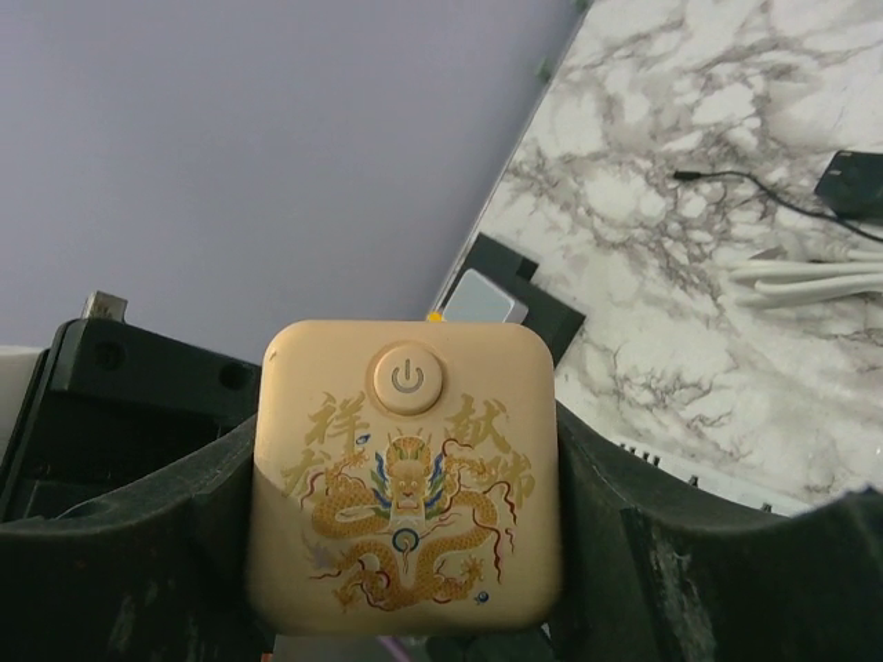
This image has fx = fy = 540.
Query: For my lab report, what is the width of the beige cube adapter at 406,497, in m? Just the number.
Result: 0.048
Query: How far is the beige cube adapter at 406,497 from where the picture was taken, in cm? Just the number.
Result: 9.2
